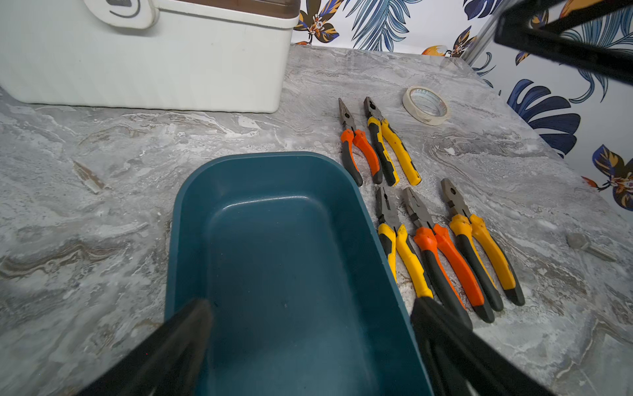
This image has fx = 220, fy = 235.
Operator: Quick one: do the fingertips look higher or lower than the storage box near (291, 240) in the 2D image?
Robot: Lower.
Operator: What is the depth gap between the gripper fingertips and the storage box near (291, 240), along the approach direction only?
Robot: 0.130 metres.
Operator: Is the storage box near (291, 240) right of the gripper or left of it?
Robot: Left.
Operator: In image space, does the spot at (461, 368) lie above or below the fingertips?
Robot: Below.
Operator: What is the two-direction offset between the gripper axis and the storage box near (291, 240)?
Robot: Left by 0.023 metres and down by 0.072 metres.
